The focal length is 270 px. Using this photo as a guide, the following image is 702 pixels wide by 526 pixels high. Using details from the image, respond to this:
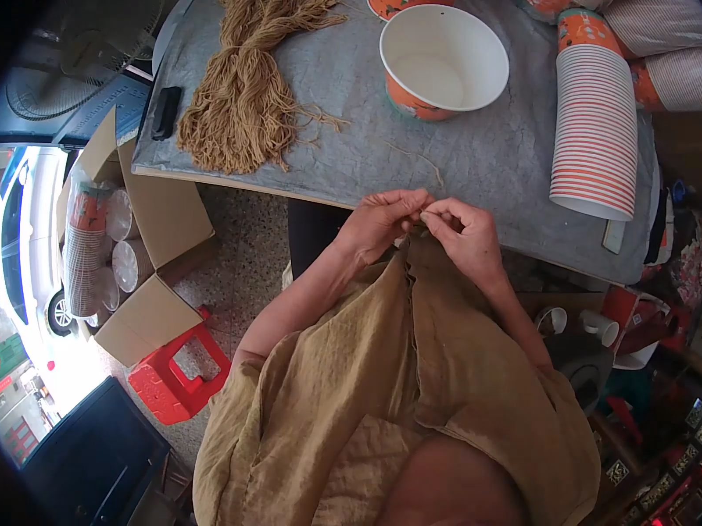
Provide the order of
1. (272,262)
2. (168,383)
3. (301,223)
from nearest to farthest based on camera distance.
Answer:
(301,223), (168,383), (272,262)

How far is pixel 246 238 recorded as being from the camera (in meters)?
1.113

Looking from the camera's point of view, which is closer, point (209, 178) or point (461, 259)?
point (461, 259)

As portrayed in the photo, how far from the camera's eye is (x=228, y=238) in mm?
1129

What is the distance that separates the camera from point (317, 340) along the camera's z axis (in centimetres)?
24.2

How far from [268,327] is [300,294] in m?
0.063

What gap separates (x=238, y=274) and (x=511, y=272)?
1269 mm

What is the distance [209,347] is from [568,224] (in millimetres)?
1418

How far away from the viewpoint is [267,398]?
0.696 feet

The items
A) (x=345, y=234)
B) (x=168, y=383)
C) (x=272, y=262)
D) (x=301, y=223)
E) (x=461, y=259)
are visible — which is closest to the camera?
(x=461, y=259)

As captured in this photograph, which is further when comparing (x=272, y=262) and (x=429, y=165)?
(x=272, y=262)

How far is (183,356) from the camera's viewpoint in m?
1.244

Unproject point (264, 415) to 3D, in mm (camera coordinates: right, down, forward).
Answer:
(-78, 132, 201)

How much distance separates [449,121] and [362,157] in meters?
0.157

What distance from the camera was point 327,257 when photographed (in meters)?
0.344

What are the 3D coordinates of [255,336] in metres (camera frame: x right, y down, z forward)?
(-0.134, 0.101, 0.348)

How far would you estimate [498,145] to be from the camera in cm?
38.0

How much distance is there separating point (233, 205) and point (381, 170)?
888mm

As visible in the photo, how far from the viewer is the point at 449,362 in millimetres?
213

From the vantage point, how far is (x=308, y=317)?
0.360 metres

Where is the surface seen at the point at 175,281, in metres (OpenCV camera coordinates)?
(-0.854, 0.091, 1.102)

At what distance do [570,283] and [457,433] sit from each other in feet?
4.160

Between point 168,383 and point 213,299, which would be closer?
point 168,383
